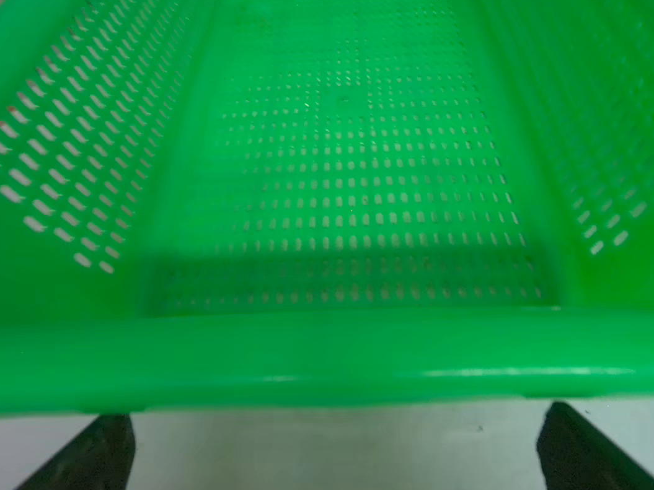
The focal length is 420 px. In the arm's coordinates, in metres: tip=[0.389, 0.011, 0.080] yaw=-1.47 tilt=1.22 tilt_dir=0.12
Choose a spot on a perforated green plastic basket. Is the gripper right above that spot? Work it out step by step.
Perforated green plastic basket: pixel (372, 129)
Spot straight below the gripper: (332, 433)
Gap right in the picture: about 0.022 m
Gap up in the picture: about 0.166 m
Picture right, in the arm's axes = (cos(yaw), sin(yaw)) = (cos(-1.47), sin(-1.47)) = (0.101, -0.995)
Picture up, in the arm's axes = (-sin(yaw), cos(yaw)) = (0.995, 0.101)
Move = gap right * picture right + gap up * picture up = 0.022 * (0.101, -0.995) + 0.166 * (0.995, 0.101) = (0.167, -0.005) m
Target = tip + move = (0.389, 0.011) + (0.167, -0.005) = (0.556, 0.006) m
Distance to move = sqrt(0.167^2 + (-0.005)^2) = 0.167 m
Lined up (within 0.02 m)? 0.167 >= 0.02, so no
